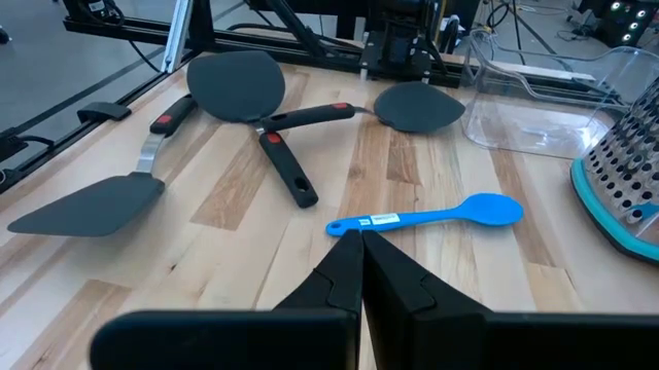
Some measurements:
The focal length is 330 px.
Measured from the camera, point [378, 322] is 3 inches away.
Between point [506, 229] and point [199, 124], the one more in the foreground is point [506, 229].
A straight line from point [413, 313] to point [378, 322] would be 1 inch long.
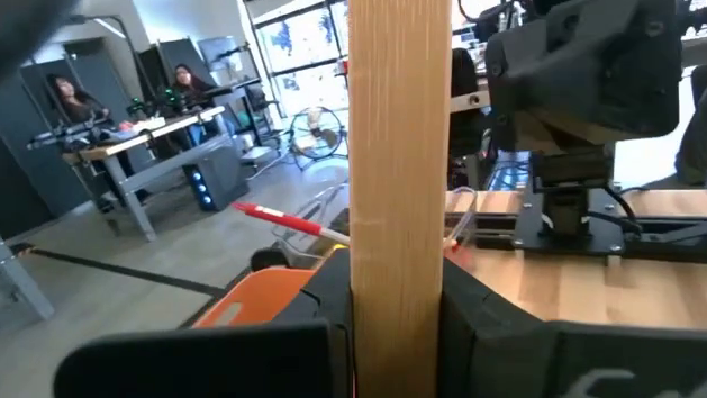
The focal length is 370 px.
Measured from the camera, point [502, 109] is 7 inches away.
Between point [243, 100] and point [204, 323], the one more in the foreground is point [204, 323].
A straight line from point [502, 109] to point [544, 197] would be 14 inches long.
